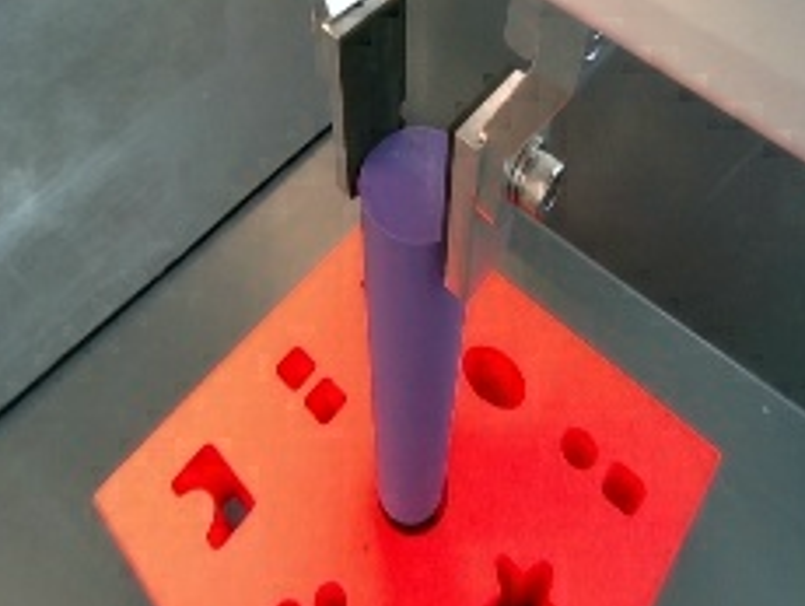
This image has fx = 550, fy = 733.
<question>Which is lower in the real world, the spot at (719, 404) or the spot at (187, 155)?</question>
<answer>the spot at (719, 404)</answer>
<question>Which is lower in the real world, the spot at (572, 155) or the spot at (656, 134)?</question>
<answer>the spot at (572, 155)</answer>
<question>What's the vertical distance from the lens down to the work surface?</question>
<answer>0.301 m</answer>
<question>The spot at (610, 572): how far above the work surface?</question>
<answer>0.050 m</answer>
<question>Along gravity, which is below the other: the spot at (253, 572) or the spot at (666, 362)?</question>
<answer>the spot at (666, 362)</answer>
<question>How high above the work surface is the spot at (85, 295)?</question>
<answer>0.015 m</answer>
